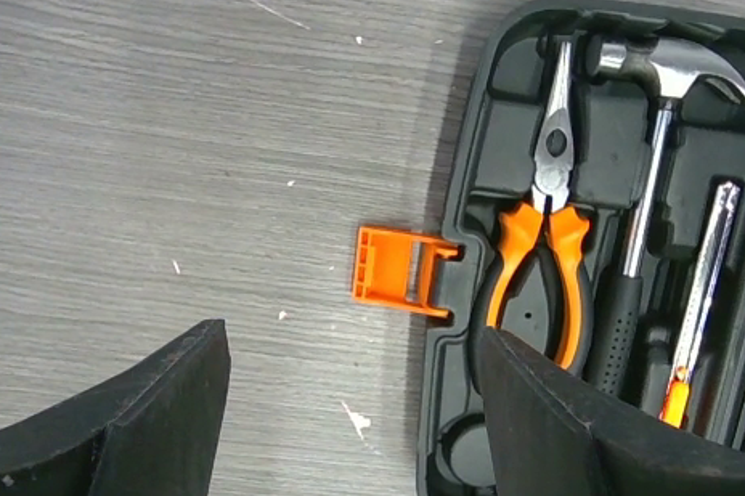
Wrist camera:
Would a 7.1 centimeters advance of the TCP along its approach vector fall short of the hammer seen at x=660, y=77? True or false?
True

